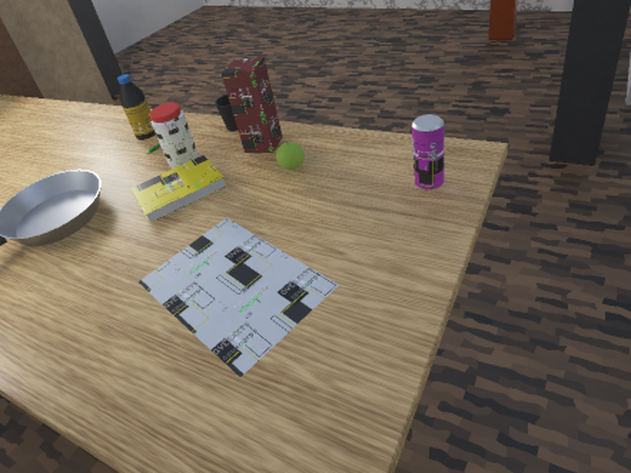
farther object (the box near (x=252, y=105) | the can near (x=428, y=152)):
The box.
measured depth of the spot at (x=175, y=123):
104.1 centimetres.
point-to-point distance the can near (x=428, y=152)–the bottle near (x=136, y=109):
76.4 centimetres.
the bottle near (x=136, y=109) depth value:
120.8 centimetres.
